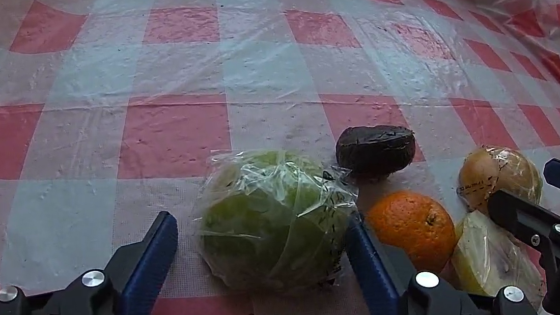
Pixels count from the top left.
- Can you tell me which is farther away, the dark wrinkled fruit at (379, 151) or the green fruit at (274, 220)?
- The dark wrinkled fruit.
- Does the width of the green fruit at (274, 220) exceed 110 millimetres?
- No.
